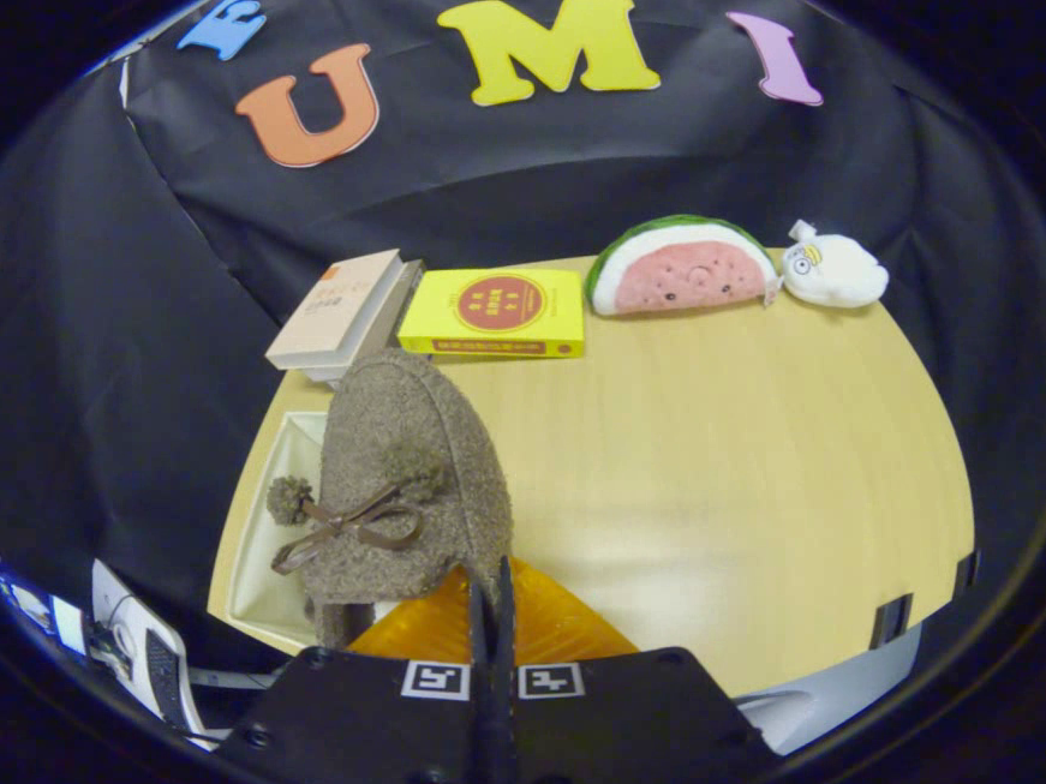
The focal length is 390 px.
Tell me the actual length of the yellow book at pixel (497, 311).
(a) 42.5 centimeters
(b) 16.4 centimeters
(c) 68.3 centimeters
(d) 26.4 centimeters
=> d
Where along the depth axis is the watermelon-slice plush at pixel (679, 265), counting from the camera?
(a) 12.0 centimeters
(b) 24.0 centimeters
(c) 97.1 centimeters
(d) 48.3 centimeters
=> d
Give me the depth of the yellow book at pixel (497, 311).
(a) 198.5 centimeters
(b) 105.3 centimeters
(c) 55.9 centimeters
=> c
